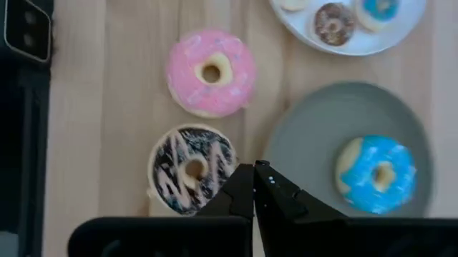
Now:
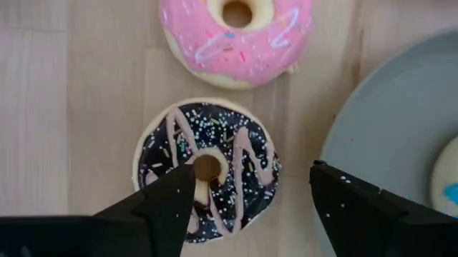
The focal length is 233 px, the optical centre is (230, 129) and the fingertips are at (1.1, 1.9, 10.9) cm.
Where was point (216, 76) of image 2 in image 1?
[200, 112]
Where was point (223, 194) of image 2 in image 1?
[205, 182]
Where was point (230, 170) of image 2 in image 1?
[209, 167]
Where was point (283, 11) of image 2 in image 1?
[238, 75]
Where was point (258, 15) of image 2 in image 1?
[224, 76]
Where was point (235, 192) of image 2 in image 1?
[212, 180]
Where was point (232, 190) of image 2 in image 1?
[210, 179]
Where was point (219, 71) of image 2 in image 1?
[201, 108]
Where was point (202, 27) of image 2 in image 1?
[191, 84]
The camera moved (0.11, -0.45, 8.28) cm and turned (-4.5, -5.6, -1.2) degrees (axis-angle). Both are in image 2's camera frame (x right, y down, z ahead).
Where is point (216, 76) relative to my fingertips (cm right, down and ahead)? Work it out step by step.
Same point in image 1: (200, 112)
Lens distortion: small
Corrected for the turn = (200, 112) rotated by (4.5, 5.6, 1.2) degrees = (223, 93)
Disparity in y = 93 - 76 = 17 px
Pixels from centre = 93 - 129 = -36 px
Depth = (focal length · move down - pixels from centre · move ahead) / disparity = (233 · (-0.45) - (-36) · 8.28) / 17 = (-104.85 - (-298.08)) / 17 = 193.23 / 17 = 11.4 cm
Right of the camera = (x - centre x) · depth / focal length = (216 - 230) · 11.4 / 233 = -0.7 cm
Down from the camera = (y - centre y) · depth / focal length = (76 - 129) · 11.4 / 233 = -2.6 cm
From the fingertips = (right, down, depth) - fingertips = (-0.7, -2.6, 11.4) - (1.1, 1.9, 10.9) = (-1.8, -4.5, 0.5) cm
Between the fingers? no
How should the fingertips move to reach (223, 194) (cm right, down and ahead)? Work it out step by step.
Same point in image 1: (205, 182)
Lens distortion: small
Corrected for the turn = (205, 182) rotated by (4.5, 5.6, 1.2) degrees = (227, 163)
Disparity in y = 163 - 194 = -31 px
Pixels from centre = 163 - 129 = 34 px
Depth = (focal length · move down - pixels from centre · move ahead) / disparity = (233 · (-0.45) - 34 · 8.28) / (-31) = (-104.85 - 281.52) / (-31) = -386.37 / (-31) = 12.5 cm
Right of the camera = (x - centre x) · depth / focal length = (223 - 230) · 12.5 / 233 = -0.4 cm
Down from the camera = (y - centre y) · depth / focal length = (194 - 129) · 12.5 / 233 = 3.5 cm
From the fingertips = (right, down, depth) - fingertips = (-0.4, 3.5, 12.5) - (1.1, 1.9, 10.9) = (-1.5, 1.6, 1.6) cm
Between the fingers? no
